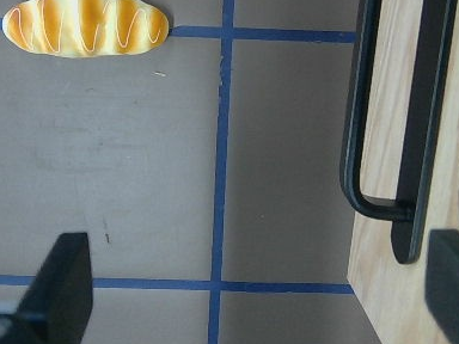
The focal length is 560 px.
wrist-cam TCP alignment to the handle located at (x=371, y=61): 0.06 metres right; 0.04 metres up
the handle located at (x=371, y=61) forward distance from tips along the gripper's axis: 0.11 metres
